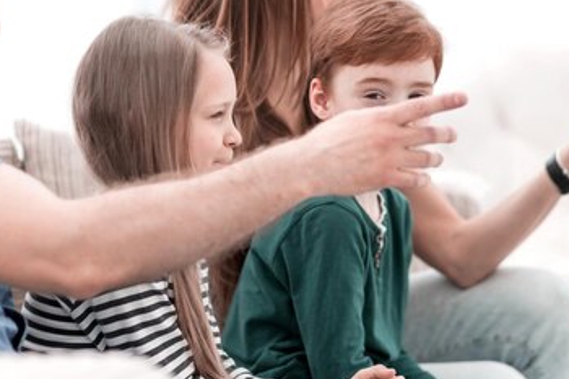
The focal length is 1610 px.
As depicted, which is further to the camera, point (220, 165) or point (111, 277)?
point (220, 165)

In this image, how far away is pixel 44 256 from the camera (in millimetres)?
1325

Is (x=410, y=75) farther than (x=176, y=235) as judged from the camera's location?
Yes

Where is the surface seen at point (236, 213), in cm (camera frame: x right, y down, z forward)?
(-4, 2, 134)

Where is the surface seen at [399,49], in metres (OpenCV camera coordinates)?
(0.13, -0.16, 1.88)

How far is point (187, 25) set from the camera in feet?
5.77

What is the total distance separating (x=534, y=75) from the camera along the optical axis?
4.10m

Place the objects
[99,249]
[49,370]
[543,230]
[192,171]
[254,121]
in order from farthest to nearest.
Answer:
1. [543,230]
2. [254,121]
3. [192,171]
4. [99,249]
5. [49,370]

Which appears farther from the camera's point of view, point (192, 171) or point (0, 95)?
point (0, 95)

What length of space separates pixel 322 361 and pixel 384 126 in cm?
50

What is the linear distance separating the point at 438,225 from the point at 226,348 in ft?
1.32

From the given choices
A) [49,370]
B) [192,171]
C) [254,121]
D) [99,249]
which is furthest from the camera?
[254,121]

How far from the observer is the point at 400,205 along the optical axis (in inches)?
81.3

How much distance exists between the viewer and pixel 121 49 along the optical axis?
168cm

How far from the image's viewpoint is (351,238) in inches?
71.5

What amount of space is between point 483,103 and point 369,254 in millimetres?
2278

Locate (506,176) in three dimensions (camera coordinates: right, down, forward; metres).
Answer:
(0.56, -0.03, 4.07)

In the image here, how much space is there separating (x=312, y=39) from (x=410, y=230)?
0.28 m

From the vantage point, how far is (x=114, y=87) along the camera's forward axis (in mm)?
1665

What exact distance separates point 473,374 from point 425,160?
733 millimetres

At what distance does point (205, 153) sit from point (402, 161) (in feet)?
1.18

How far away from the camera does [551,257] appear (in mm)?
3897

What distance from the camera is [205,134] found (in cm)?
169
